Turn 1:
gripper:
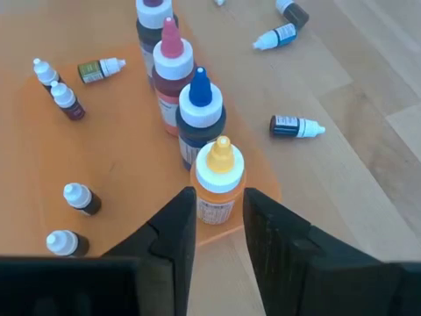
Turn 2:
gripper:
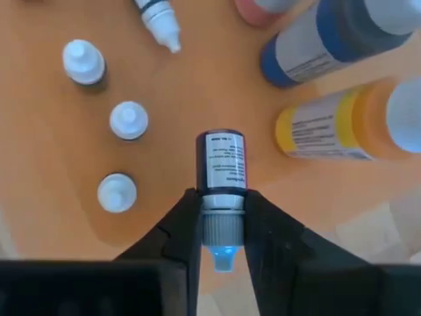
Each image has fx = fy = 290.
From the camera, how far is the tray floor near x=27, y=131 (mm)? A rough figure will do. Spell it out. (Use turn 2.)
one hundred fifty millimetres
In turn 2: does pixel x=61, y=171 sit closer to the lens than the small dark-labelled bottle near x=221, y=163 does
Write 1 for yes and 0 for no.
0
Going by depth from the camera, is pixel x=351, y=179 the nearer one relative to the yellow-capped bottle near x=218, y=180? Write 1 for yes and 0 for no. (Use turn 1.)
0
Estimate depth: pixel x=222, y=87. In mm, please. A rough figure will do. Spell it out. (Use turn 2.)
one hundred seventy-eight millimetres
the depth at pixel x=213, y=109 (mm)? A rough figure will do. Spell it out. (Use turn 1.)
one hundred seventy-seven millimetres
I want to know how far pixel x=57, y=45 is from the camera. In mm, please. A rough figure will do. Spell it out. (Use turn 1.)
three hundred eighteen millimetres
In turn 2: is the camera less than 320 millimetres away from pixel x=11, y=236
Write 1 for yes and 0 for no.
1
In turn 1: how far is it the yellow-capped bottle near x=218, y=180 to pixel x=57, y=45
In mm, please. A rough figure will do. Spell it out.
two hundred eighty-one millimetres
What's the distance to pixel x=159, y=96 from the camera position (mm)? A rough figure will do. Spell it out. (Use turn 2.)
one hundred sixty-eight millimetres
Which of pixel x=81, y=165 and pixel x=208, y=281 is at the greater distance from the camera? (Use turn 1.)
pixel x=81, y=165
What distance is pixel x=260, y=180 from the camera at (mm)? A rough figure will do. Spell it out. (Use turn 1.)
two hundred fifty-seven millimetres
